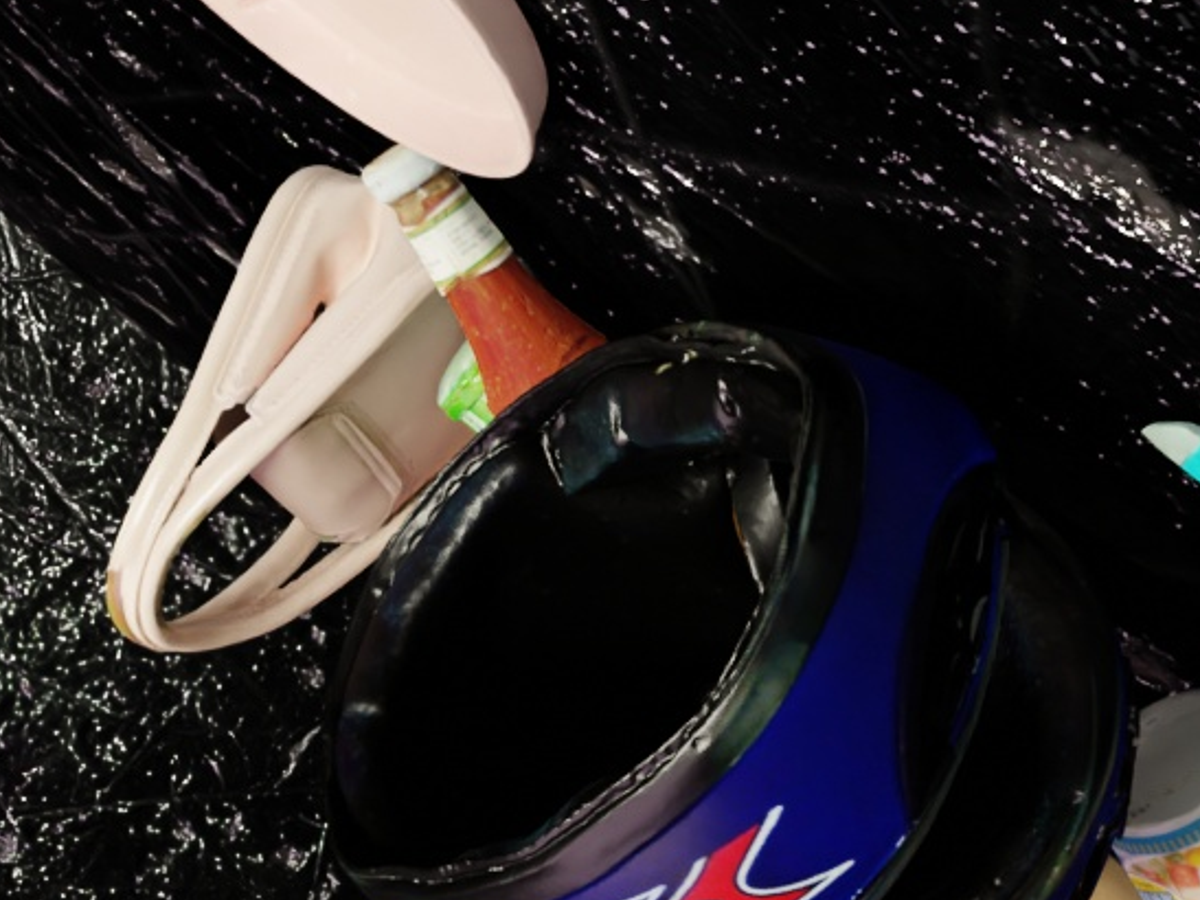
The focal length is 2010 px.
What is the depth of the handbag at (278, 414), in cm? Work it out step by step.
Edges: (358, 176), (141, 646)
Physical size ≈ 24.3 cm
Apparent size = √((358 - 141)² + (646 - 176)²) = 518 px
Distance = focal length × physical size / apparent size = 2010 × 24.3 / 518 = 94.3 cm
